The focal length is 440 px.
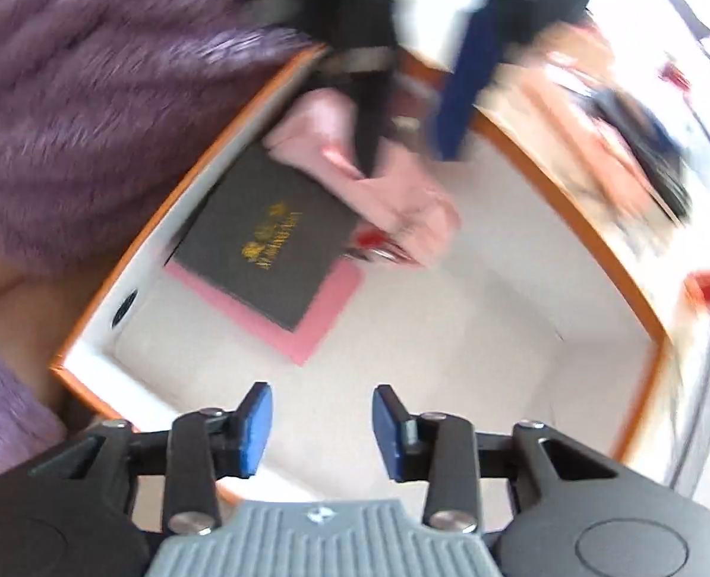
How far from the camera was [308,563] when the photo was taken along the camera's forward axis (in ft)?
0.154

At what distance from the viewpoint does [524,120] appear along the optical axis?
41.4 cm

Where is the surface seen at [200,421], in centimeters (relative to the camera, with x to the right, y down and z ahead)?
(-3.6, 3.1, 9.6)

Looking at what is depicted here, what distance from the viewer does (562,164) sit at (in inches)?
16.68

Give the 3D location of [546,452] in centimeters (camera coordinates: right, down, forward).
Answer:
(4.2, 3.5, 8.5)

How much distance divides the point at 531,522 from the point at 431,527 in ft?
0.049

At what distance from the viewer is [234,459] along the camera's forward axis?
0.098 metres

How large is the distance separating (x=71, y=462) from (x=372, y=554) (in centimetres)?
5.9

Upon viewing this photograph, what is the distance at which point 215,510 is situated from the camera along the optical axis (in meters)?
0.059

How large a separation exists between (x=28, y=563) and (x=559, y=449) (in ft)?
0.315

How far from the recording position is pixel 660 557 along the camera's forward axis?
1.64 inches

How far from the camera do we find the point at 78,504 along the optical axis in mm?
52

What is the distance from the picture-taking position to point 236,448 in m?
0.098

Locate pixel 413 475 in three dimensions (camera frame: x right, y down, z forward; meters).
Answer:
(0.015, 0.045, 0.100)

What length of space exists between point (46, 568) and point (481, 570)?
0.178 feet

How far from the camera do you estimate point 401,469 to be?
0.100m
